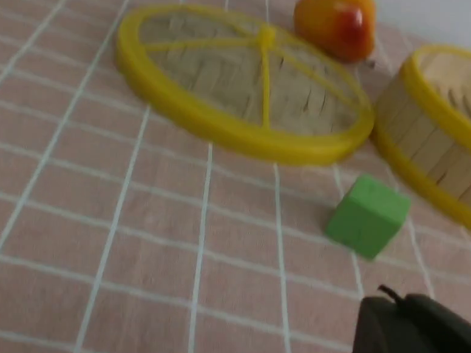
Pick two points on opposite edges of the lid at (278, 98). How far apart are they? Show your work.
Real size: about 20.7 cm
Edge pixels: (117, 31), (368, 136)
Size in pixels = sqrt((368 - 117)^2 + (136 - 31)^2) = 272 px
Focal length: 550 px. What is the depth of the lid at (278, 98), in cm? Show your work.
Distance from the camera = focal length * real size / size in pixels = 550 * 20.7 / 272 = 41.9 cm
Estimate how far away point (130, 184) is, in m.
0.318
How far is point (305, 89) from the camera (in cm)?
41.6
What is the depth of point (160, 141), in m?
0.359
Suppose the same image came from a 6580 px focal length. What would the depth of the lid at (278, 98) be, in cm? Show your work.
Distance from the camera = focal length * real size / size in pixels = 6580 * 20.7 / 272 = 500.8 cm
